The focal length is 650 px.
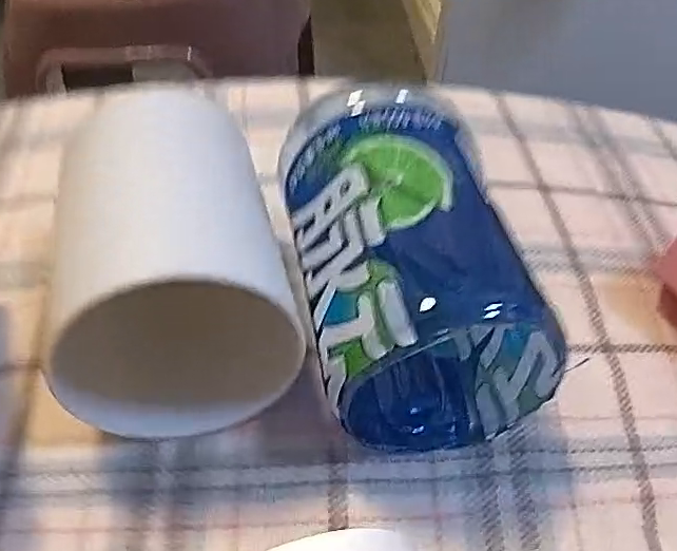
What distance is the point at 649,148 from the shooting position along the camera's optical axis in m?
0.334

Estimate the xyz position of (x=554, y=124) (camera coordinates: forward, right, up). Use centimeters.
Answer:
(33.4, 11.6, 8.6)

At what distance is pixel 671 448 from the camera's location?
0.664 ft

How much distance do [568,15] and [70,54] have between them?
89.8cm

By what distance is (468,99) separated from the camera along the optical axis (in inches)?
13.38

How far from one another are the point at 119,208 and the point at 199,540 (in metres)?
0.095

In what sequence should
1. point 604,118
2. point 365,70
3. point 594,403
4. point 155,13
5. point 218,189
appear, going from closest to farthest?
point 218,189, point 594,403, point 604,118, point 155,13, point 365,70

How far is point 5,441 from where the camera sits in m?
0.185

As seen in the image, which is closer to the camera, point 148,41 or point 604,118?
point 604,118

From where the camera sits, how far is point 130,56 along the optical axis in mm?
609

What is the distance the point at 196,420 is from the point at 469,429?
0.084 m

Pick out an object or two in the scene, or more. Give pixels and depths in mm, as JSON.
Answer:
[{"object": "blue can-print cup", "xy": [418, 290], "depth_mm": 156}, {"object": "white cup", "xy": [170, 290], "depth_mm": 151}]

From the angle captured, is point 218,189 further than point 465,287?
Yes

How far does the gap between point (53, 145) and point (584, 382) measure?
25.9 cm

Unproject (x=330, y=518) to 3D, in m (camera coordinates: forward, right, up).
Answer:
(0.177, -0.002, -0.069)

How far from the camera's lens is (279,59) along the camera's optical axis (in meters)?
0.664

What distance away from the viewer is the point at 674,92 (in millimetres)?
1224

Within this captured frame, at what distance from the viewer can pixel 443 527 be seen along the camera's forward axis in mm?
178
